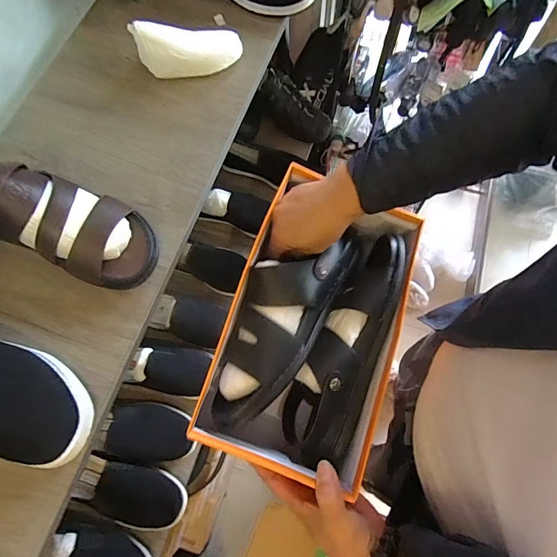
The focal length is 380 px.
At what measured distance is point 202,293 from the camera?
0.841 m

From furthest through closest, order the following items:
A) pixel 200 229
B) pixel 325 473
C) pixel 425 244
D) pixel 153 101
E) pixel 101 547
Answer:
pixel 425 244 > pixel 200 229 > pixel 101 547 > pixel 153 101 > pixel 325 473

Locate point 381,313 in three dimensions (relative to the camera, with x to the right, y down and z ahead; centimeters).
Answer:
(12.2, 4.1, 44.4)

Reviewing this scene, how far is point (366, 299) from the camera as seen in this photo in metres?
0.444

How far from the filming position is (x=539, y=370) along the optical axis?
231 millimetres

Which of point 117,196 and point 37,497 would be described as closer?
point 37,497

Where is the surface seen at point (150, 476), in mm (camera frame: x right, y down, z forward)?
(-236, 365, 722)

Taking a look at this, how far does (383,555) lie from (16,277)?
48.6 centimetres

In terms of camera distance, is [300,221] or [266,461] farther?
[300,221]

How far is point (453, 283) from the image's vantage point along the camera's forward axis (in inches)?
51.29

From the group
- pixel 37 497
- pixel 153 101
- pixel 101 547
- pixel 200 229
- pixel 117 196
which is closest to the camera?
pixel 37 497

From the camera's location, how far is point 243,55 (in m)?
0.573

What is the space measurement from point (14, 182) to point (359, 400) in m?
0.428

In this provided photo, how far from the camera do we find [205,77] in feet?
1.811

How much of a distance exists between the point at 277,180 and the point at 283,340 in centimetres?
62.2

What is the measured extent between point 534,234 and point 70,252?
1528mm

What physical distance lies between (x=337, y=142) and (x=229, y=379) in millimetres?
965

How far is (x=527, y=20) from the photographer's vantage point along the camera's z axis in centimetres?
70.3

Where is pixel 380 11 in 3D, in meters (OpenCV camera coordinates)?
(0.214, -0.557, 0.785)

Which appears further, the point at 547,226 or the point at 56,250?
the point at 547,226

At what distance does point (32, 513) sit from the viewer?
1.251ft

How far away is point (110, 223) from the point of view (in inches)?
17.90

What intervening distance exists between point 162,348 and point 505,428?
651 mm
